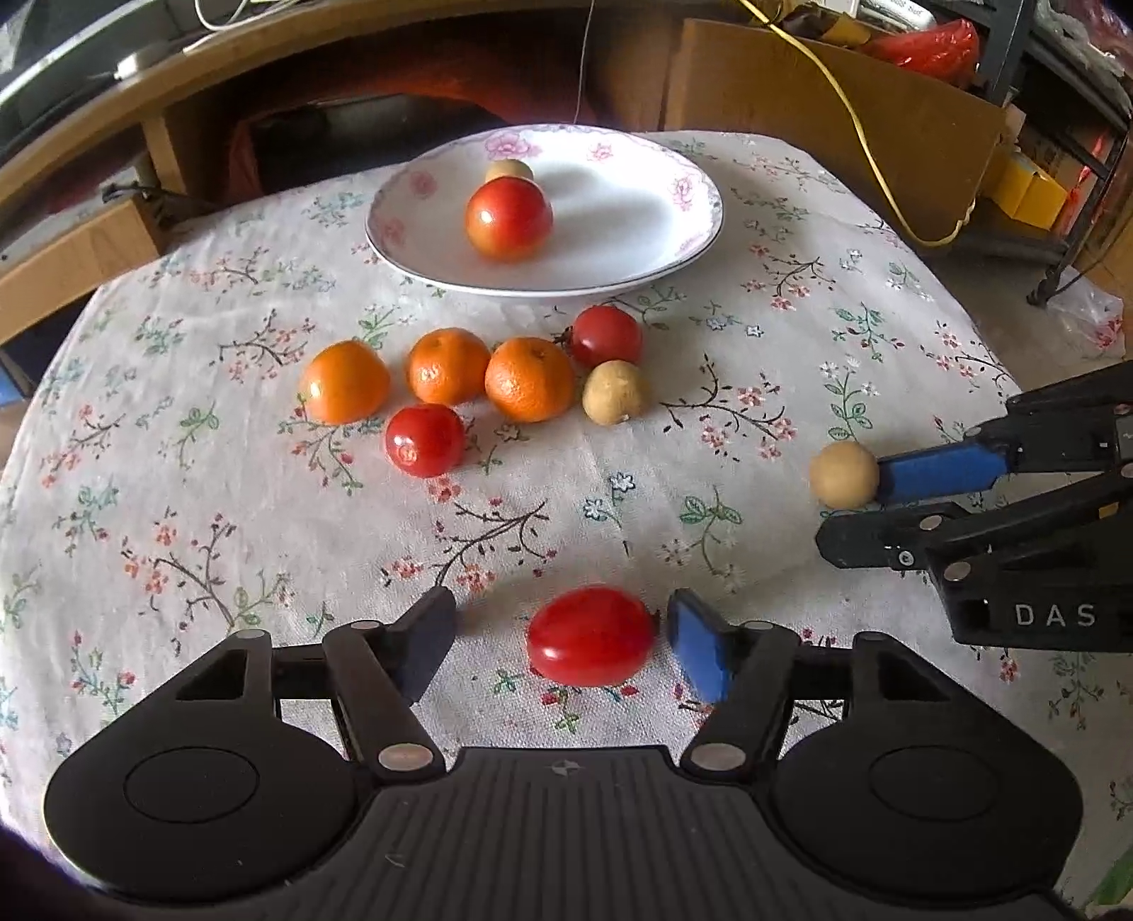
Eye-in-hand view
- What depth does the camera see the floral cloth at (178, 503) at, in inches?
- 6.9 inches.
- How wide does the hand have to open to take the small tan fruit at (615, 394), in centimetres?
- 2.4 centimetres.
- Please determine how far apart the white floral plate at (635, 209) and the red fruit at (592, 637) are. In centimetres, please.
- 24.1 centimetres.
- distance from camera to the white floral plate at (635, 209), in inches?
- 10.7 inches.
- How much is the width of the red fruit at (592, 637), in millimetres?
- 34 millimetres.
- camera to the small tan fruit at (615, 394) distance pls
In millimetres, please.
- 186 millimetres.
